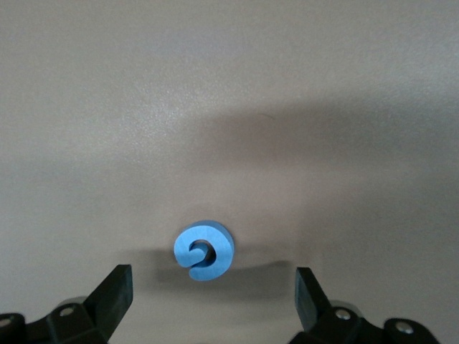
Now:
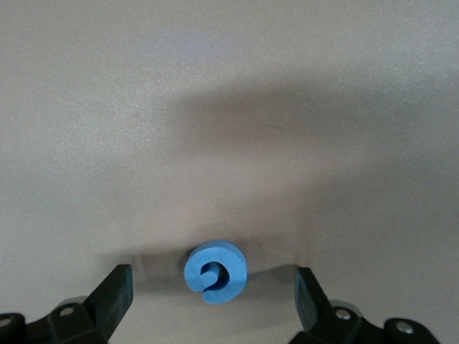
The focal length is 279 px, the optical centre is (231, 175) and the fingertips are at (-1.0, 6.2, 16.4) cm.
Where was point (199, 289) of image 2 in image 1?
[187, 265]
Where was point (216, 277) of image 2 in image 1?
[204, 255]
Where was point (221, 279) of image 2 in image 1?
[208, 259]
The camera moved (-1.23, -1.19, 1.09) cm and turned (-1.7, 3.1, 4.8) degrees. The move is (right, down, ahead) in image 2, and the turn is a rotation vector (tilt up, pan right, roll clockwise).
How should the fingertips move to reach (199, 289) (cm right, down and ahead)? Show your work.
Match in image 1: (187, 265)
Lens distortion: small
Without the rotation = (187, 265) rotated by (1.7, -3.1, -4.8) degrees = (179, 261)
Parallax in y = 261 − 289 = -28 px
Pixels from centre = 261 − 175 = 86 px
Depth = (focal length × move down − pixels from centre × move ahead) ÷ parallax = (279 × (-1.19) − 86 × 1.09) ÷ (-28) = (-332.01 − 93.74) ÷ (-28) = -425.75 ÷ (-28) = 15.2 cm
Right of the camera = (x − centre x) × depth ÷ focal length = (199 − 231) × 15.2 ÷ 279 = -1.7 cm
Down from the camera = (y − centre y) × depth ÷ focal length = (289 − 175) × 15.2 ÷ 279 = 6.2 cm
From the fingertips = (right, down, depth) − fingertips = (-1.7, 6.2, 15.2) − (-1.0, 6.2, 16.4) = (-0.7, 0.0, -1.2) cm
Between the fingers? yes
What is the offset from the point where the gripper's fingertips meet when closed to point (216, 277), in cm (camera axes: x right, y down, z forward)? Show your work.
Match in image 1: (204, 255)
Lens distortion: small
Without the rotation = (204, 255) rotated by (1.7, -3.1, -4.8) degrees = (195, 249)
Parallax in y = 249 − 277 = -28 px
Pixels from centre = 249 − 175 = 74 px
Depth = (focal length × move down − pixels from centre × move ahead) ÷ parallax = (279 × (-1.19) − 74 × 1.09) ÷ (-28) = (-332.01 − 80.66) ÷ (-28) = -412.67 ÷ (-28) = 14.7 cm
Right of the camera = (x − centre x) × depth ÷ focal length = (216 − 231) × 14.7 ÷ 279 = -0.8 cm
Down from the camera = (y − centre y) × depth ÷ focal length = (277 − 175) × 14.7 ÷ 279 = 5.4 cm
From the fingertips = (right, down, depth) − fingertips = (-0.8, 5.4, 14.7) − (-1.0, 6.2, 16.4) = (0.2, -0.8, -1.7) cm
Between the fingers? yes
